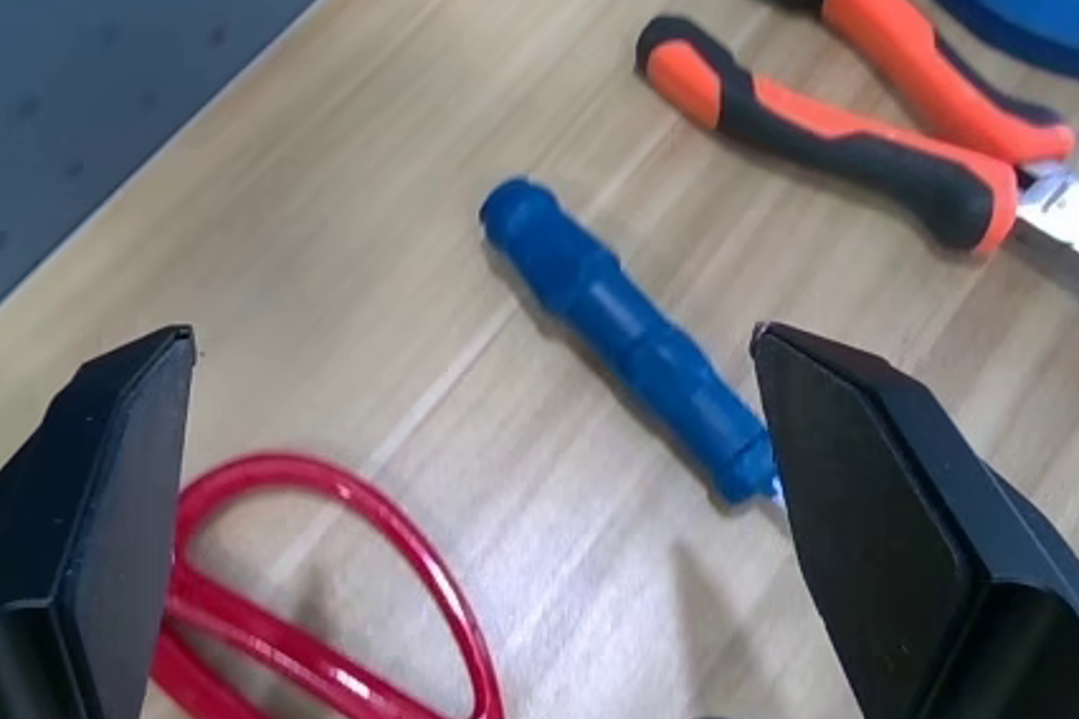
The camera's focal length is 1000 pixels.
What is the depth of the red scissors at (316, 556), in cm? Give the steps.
True size: about 5.4 cm
Edge pixels: (308, 458), (329, 705)
Size in pixels = sqrt((329 - 308)^2 + (705 - 458)^2) = 248 px
Distance = focal length * true size / size in pixels = 1000 * 5.4 / 248 = 21.8 cm
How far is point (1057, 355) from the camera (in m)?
0.231
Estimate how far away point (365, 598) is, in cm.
22.1
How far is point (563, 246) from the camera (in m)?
0.237
